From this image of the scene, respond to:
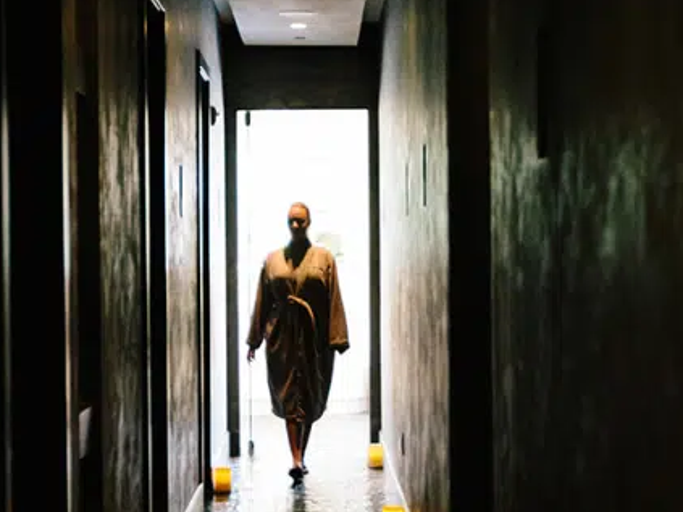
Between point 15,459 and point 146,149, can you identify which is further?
point 146,149

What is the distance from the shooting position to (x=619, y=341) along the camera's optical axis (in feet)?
6.59

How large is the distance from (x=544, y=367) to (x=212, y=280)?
21.2 feet

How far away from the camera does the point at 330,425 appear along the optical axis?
11.6 m

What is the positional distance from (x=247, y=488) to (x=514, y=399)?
549cm

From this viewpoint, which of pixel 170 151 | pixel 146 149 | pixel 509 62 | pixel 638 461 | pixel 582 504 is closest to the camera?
pixel 638 461

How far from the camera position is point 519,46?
296cm

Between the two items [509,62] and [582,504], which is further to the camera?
[509,62]

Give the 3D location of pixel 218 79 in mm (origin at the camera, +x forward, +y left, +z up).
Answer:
(9615, 821, 1177)

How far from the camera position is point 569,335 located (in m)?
2.40

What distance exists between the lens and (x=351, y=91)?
423 inches

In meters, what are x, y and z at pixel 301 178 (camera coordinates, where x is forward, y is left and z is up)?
(12.50, 0.35, 0.67)

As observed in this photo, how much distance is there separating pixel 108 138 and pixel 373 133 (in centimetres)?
638

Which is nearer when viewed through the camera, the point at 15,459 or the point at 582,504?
the point at 582,504

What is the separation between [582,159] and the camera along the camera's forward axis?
2302mm

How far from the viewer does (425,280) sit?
5.59m

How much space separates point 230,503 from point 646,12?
6365 millimetres

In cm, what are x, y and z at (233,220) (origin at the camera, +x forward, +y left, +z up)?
(1018, 77, 25)

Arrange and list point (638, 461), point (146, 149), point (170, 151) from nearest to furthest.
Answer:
point (638, 461), point (146, 149), point (170, 151)

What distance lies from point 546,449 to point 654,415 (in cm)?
87

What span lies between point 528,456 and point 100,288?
158cm

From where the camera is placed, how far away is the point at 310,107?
1072cm

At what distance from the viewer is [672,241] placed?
5.59ft
